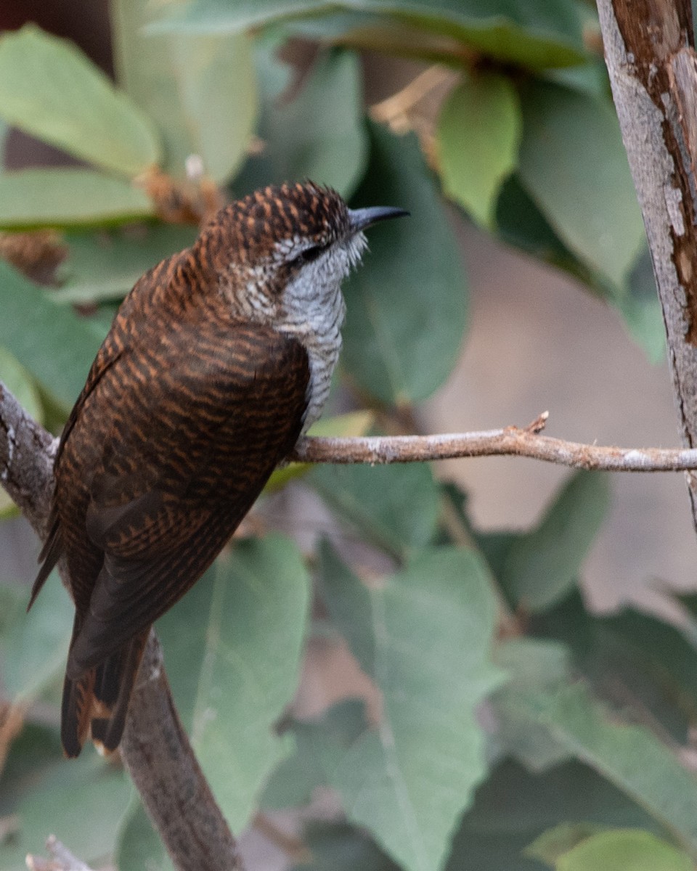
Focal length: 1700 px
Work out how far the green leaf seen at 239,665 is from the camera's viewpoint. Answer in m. 0.571 m or so.
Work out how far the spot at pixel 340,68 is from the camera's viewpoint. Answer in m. 0.648 m or so.
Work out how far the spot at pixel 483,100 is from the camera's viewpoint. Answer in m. 0.627 m or so.
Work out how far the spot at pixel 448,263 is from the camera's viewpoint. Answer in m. 0.635 m or so.
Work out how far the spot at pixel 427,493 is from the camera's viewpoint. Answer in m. 0.616 m or so.
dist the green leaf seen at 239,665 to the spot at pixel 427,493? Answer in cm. I get 9.7 cm.
